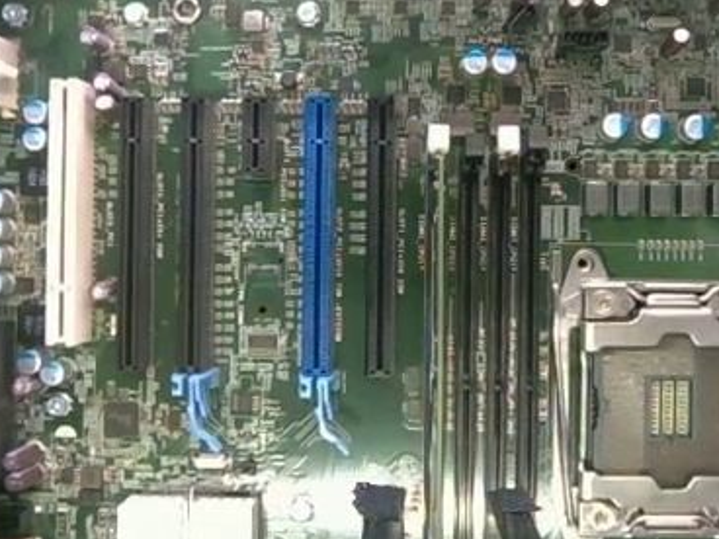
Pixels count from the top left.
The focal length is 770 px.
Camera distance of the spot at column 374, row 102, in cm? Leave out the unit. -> 25.0
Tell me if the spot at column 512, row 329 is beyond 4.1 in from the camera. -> yes
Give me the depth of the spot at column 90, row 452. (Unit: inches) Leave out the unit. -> 10.6
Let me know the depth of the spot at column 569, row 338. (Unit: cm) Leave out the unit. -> 25.1
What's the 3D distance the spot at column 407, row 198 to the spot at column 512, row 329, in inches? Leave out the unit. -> 2.2
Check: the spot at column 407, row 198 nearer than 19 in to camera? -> yes
